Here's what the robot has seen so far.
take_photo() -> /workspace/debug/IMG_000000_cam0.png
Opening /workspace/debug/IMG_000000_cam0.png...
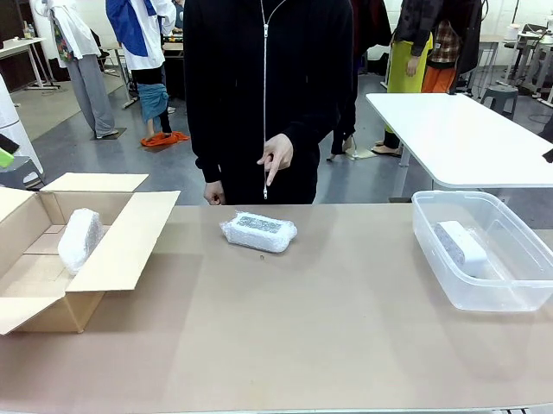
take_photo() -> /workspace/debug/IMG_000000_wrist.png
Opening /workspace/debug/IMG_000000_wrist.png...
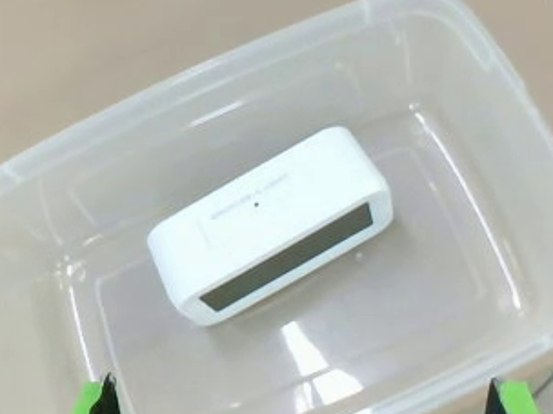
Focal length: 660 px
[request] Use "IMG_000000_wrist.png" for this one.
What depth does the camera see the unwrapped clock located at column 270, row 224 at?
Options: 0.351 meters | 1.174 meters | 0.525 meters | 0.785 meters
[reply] 0.351 meters
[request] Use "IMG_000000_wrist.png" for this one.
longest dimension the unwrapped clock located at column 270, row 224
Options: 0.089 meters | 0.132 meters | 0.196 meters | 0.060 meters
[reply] 0.132 meters
